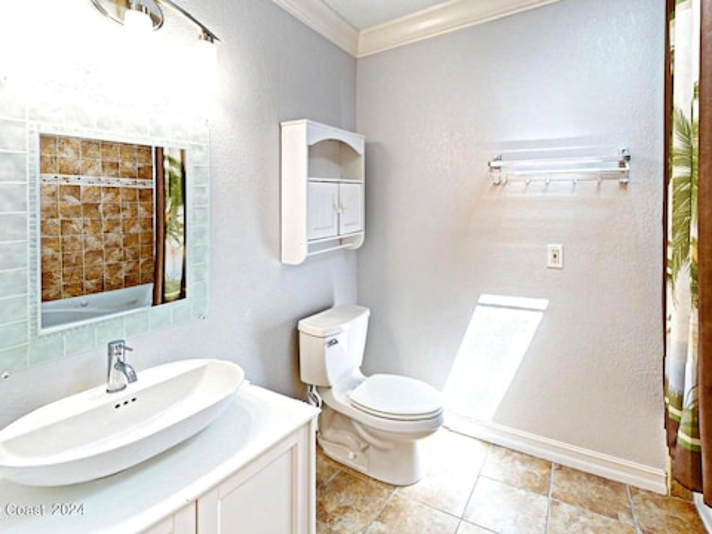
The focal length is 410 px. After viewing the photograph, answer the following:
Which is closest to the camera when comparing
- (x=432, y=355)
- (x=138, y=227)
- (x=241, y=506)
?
(x=241, y=506)

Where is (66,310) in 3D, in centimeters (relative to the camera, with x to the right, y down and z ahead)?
(-88, 13, 132)

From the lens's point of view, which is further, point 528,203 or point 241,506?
point 528,203

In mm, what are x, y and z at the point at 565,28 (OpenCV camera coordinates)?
(1000, -1130, 1887)

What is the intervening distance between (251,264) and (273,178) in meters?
0.42

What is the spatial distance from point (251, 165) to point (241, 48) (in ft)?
1.61

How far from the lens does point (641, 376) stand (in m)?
1.81

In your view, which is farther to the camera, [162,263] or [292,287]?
[292,287]

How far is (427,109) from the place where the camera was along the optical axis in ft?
7.56

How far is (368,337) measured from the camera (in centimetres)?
264

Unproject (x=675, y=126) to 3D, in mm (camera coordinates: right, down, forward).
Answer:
(1063, -466, 1295)

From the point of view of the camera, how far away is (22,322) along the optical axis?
1.22 metres

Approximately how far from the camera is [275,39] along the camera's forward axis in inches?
77.5

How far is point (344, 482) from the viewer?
1.99 metres

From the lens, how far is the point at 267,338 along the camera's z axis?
203 centimetres

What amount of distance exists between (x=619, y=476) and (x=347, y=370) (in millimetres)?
1405

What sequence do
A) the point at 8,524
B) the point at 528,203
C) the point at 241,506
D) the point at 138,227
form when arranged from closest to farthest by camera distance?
the point at 8,524, the point at 241,506, the point at 138,227, the point at 528,203

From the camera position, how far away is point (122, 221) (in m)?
1.45

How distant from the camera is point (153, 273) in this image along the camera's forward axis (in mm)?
1544

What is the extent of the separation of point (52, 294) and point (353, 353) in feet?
4.43

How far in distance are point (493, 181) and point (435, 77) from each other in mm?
684

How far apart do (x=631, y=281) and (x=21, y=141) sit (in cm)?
230

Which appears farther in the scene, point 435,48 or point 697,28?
point 435,48
